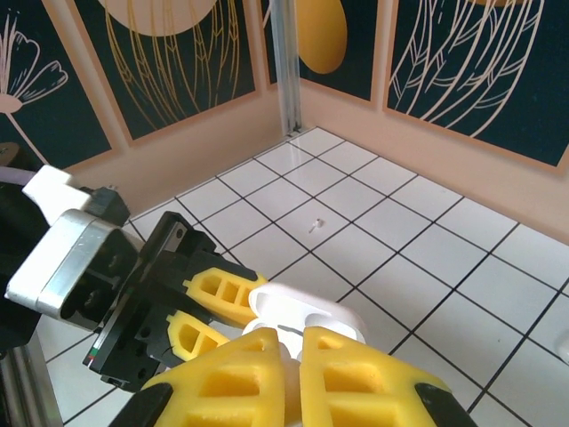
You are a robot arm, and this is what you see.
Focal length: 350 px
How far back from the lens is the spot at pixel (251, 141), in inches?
35.1 in
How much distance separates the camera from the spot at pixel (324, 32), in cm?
73.0 cm
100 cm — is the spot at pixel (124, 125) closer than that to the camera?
yes
